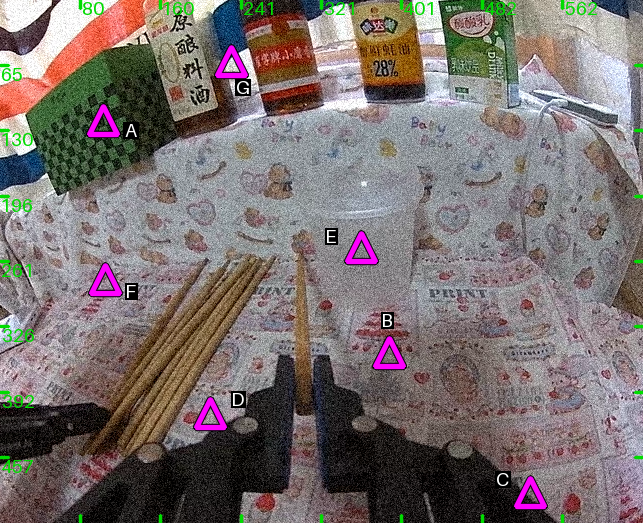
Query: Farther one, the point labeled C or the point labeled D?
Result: the point labeled D
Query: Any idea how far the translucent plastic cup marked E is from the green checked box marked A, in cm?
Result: about 28.5 cm
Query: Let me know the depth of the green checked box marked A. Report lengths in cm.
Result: about 23.6 cm
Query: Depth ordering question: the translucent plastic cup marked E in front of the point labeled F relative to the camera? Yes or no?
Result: yes
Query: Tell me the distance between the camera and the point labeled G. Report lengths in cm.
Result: about 28.2 cm
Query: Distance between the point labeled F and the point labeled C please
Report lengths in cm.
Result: about 51.5 cm
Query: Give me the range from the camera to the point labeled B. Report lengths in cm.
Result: about 20.8 cm
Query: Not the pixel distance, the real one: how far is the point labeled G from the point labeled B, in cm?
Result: about 33.1 cm
